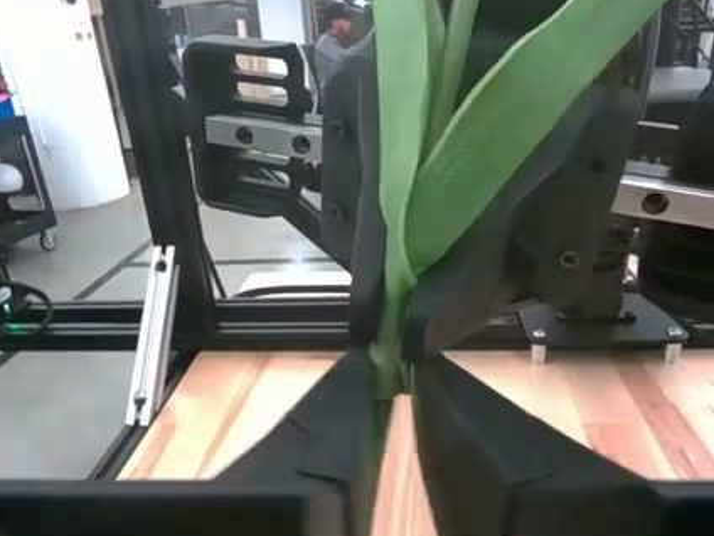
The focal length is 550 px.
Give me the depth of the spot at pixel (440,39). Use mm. 93
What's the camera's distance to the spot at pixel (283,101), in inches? 7.0
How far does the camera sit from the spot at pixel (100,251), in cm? 322.4
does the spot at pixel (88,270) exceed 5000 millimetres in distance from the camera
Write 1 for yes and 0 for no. 0
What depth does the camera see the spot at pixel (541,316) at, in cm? 49.0
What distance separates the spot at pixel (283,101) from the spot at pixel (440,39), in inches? 3.7
